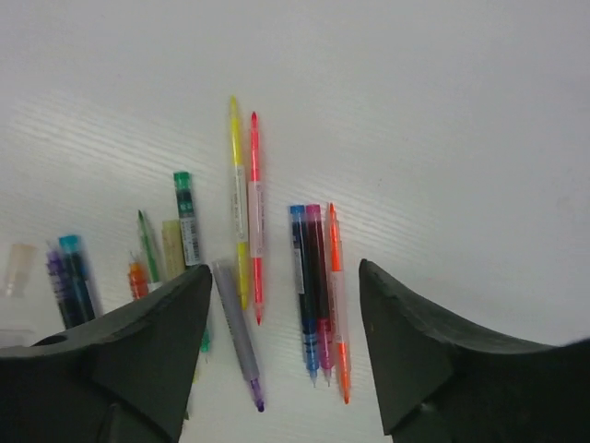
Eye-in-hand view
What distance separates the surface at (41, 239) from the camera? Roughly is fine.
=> Approximately 22 centimetres.
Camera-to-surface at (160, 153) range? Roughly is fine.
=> Approximately 23 centimetres.
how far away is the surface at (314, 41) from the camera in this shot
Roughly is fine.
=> Approximately 24 centimetres.
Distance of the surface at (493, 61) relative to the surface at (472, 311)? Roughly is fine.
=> Approximately 18 centimetres.
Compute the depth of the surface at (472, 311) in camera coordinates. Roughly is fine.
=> Approximately 26 centimetres.
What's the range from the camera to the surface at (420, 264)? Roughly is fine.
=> Approximately 25 centimetres.
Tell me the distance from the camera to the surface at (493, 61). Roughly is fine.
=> Approximately 25 centimetres.
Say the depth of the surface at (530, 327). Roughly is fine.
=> Approximately 27 centimetres.
